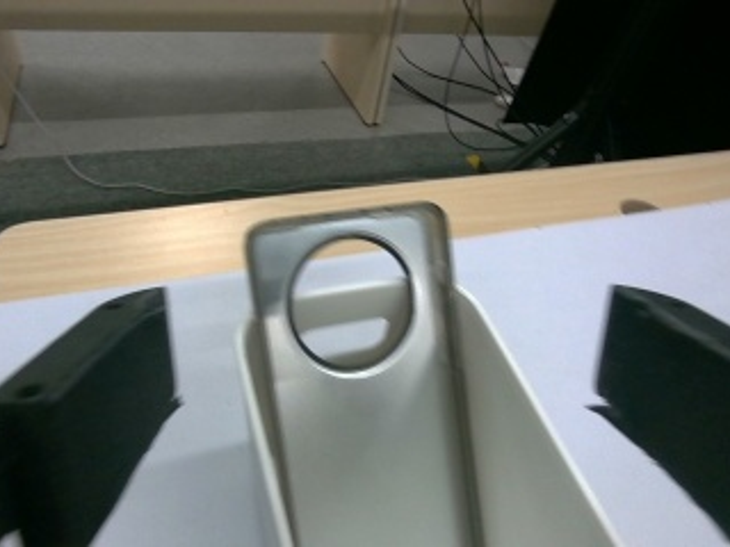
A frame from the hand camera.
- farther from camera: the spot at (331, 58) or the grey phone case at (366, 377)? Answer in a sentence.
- The more distant is the spot at (331, 58).
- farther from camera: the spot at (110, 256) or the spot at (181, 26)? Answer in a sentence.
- The more distant is the spot at (181, 26).
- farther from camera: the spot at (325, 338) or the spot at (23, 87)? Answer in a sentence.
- The more distant is the spot at (23, 87).
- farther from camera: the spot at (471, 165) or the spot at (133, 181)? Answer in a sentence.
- The more distant is the spot at (471, 165).
